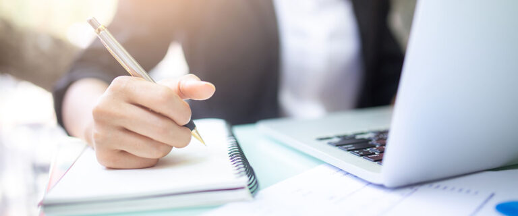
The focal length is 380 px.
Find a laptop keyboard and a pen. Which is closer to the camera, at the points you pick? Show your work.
Laptop keyboard: at (361, 144), depth ≈ 39.7 cm
Pen: at (129, 62), depth ≈ 34.3 cm
Depths: 34.3 < 39.7
Closer: pen
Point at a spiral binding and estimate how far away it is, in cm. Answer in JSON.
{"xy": [241, 163], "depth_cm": 32.8}
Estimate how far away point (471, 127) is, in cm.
29.6
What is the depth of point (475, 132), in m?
0.301
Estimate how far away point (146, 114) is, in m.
0.316
